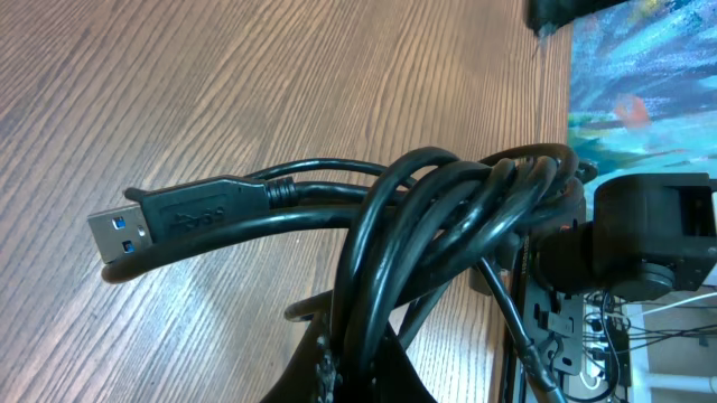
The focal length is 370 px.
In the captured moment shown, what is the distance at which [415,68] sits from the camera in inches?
17.77

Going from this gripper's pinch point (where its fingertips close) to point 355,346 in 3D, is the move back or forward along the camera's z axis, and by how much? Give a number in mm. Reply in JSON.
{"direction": "back", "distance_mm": 18}

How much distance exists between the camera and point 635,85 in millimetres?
794

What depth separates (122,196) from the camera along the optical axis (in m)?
0.303

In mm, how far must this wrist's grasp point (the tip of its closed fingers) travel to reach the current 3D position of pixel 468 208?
44

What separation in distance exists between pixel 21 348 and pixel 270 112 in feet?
0.884

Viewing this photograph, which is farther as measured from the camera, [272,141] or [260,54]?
[260,54]

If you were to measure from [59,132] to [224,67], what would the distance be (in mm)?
156

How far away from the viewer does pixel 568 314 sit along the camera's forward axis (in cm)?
35.2

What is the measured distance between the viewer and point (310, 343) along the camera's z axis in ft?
0.242

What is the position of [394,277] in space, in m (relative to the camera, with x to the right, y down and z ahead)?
(0.008, 0.017, 0.083)

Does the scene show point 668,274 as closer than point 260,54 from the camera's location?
Yes

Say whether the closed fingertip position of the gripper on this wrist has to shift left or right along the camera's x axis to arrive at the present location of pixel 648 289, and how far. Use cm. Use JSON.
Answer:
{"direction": "right", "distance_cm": 20.1}

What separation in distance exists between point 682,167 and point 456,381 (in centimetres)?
96.7

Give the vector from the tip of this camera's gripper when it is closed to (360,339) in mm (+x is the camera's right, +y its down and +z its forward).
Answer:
(1, -4, -17)

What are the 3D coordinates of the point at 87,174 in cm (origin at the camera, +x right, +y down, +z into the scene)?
(-22.7, -2.4, 30.1)

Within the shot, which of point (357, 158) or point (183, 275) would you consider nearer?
point (183, 275)

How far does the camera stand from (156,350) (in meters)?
0.273

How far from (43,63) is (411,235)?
1.310ft

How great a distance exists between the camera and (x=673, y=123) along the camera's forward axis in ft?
2.730

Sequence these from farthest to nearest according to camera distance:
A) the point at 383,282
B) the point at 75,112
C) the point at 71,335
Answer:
the point at 75,112
the point at 71,335
the point at 383,282

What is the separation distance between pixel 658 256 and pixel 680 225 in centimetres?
2.7

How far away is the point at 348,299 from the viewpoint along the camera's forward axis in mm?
83

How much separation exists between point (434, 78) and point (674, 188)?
279 millimetres

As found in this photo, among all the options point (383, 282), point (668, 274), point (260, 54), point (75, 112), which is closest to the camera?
point (383, 282)

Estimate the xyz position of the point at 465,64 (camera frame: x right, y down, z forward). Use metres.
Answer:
(0.140, -0.183, 0.481)

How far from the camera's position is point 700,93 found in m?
0.758
